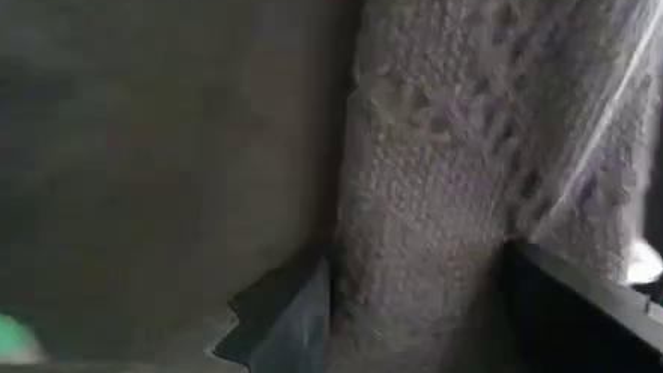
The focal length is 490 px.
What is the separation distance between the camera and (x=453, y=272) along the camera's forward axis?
103mm

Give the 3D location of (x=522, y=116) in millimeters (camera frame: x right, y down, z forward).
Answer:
(39, -14, 95)

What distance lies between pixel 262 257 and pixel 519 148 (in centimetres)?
6.5

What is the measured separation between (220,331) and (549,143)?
0.072 m

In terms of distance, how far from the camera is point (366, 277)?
10.4cm

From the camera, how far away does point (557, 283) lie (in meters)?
0.083

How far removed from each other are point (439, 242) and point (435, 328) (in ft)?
0.065

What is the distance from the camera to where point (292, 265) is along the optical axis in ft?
0.299

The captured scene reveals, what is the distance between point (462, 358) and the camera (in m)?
0.109

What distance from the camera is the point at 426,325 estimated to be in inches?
4.13

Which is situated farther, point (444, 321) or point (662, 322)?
point (444, 321)

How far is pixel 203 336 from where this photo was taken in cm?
6.5

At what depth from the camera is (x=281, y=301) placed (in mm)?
76

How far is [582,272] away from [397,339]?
4.1cm

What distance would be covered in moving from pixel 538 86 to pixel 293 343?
0.221 ft

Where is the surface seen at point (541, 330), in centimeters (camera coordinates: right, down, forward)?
(4.0, 2.8, 9.0)

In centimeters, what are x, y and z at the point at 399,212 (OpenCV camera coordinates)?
(1.4, 0.5, 10.0)

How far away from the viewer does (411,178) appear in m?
0.099

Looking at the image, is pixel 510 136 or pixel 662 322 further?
pixel 510 136

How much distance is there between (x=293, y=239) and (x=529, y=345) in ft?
0.186
